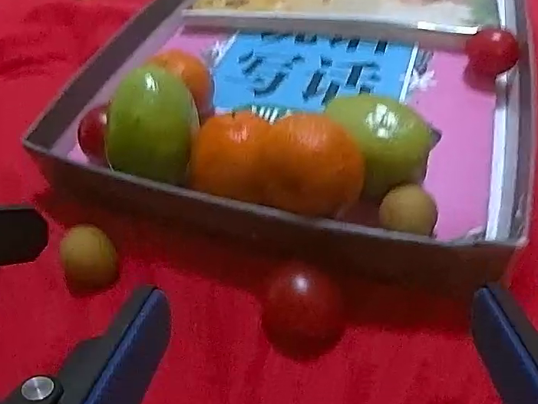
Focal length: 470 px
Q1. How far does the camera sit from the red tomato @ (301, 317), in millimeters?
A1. The camera is 154 millimeters from the red tomato @ (301, 317).

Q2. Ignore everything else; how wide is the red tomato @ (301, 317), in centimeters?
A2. Maybe 2.8 centimeters.

